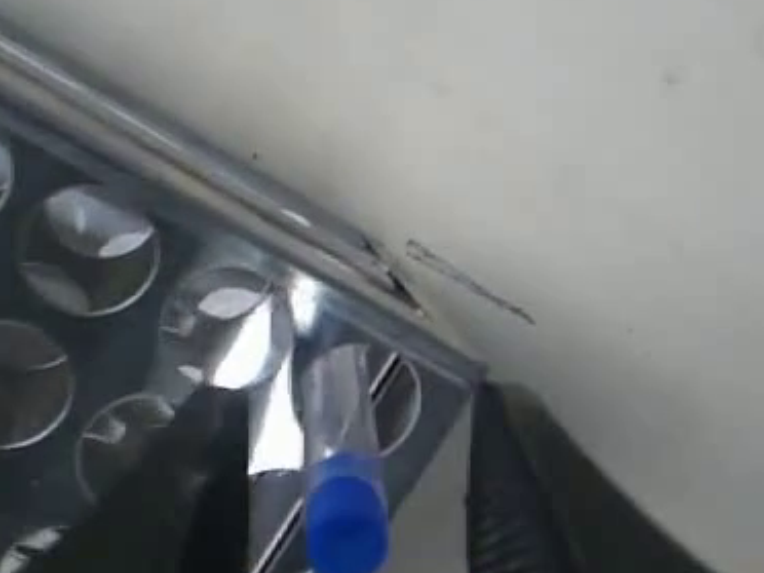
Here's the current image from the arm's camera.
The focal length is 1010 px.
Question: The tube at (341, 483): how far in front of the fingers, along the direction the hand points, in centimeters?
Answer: 2.4 cm

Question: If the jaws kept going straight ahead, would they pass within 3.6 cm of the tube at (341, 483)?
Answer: yes

